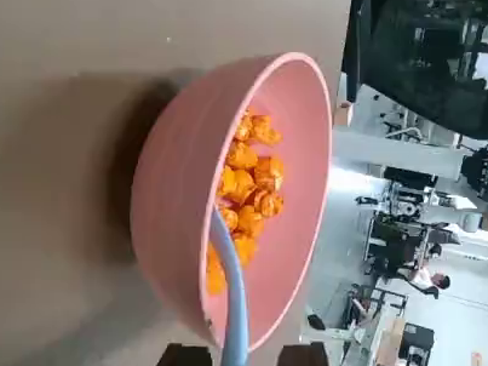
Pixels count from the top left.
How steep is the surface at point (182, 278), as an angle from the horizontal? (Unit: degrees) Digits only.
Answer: 73
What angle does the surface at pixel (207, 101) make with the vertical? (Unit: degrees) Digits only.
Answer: 18
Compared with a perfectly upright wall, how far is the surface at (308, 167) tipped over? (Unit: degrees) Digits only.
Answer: 12
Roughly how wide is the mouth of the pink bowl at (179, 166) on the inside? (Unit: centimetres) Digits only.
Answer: 13
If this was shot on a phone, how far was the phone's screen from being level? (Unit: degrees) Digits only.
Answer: 67
